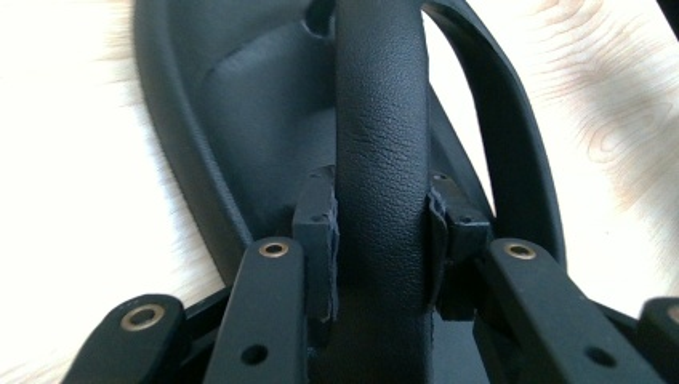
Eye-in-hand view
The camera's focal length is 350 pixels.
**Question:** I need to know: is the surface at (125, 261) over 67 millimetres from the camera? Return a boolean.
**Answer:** true

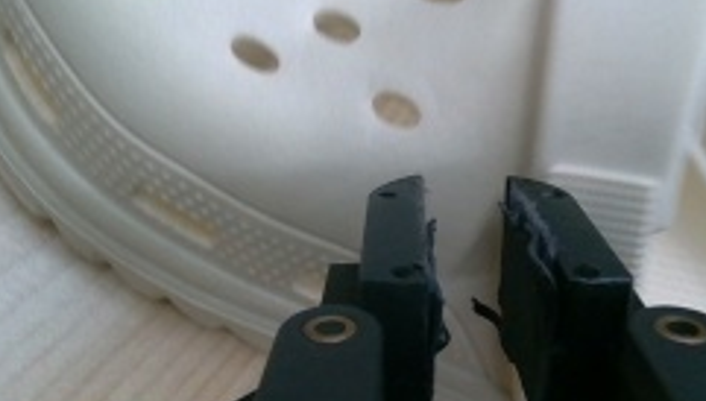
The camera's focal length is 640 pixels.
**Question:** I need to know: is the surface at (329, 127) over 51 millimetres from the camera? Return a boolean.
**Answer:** true

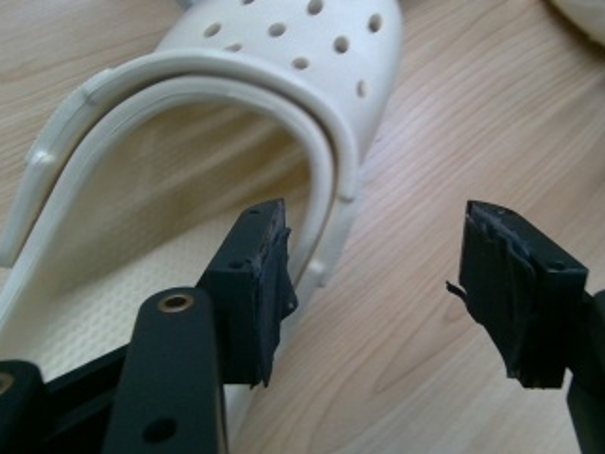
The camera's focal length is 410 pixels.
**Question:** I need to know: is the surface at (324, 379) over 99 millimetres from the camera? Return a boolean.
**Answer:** true

